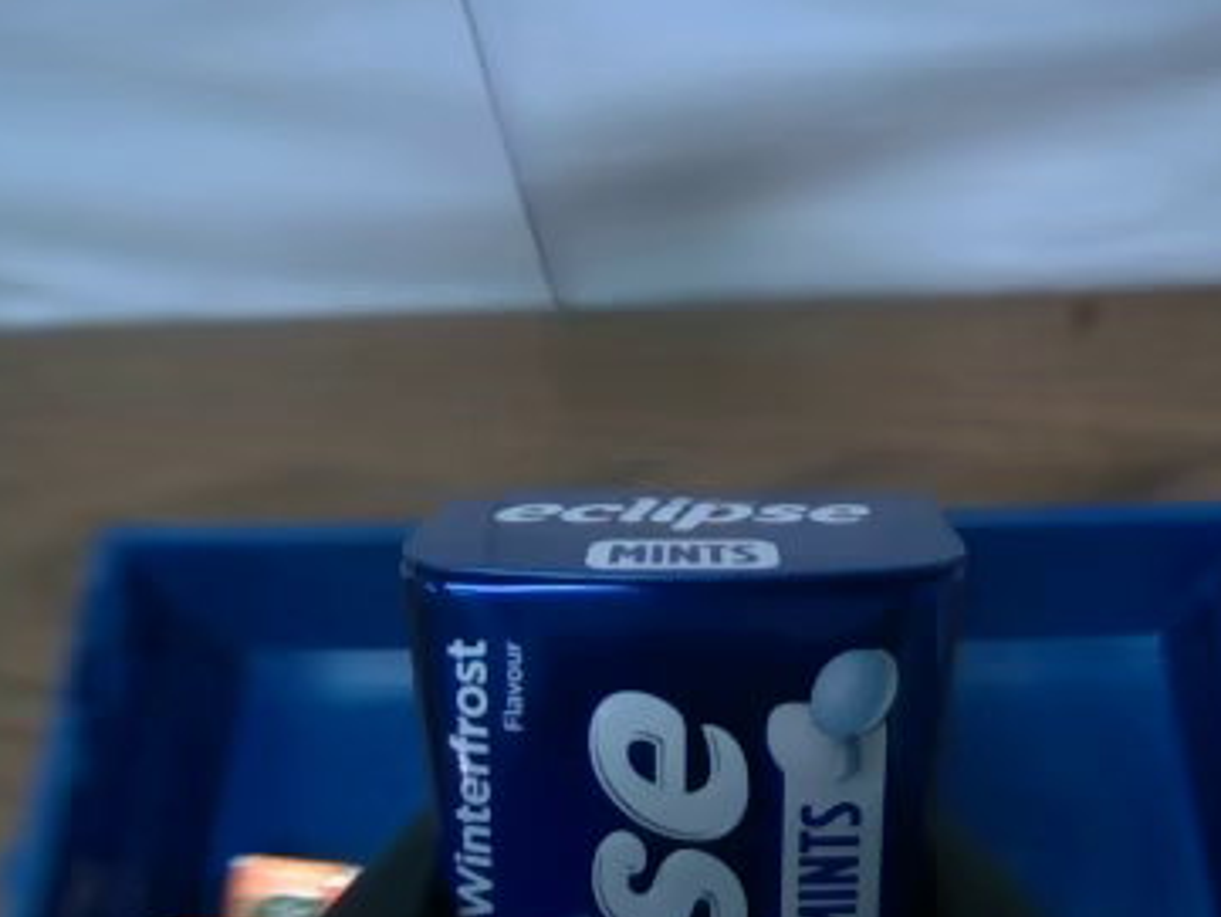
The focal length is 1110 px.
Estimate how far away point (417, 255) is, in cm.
36.7
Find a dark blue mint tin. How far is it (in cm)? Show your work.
Pixel: (688, 647)
Edge pixels: (434, 779), (931, 779)
Size in the image = 931 - 434 = 497 px
Actual size: about 2.9 cm
Distance from the camera = focal length * actual size / size in the image = 1110 * 2.9 / 497 = 6.5 cm
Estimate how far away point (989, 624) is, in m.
0.328
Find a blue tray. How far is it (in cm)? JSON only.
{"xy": [1151, 776], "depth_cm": 31.9}
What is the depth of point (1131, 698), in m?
0.330
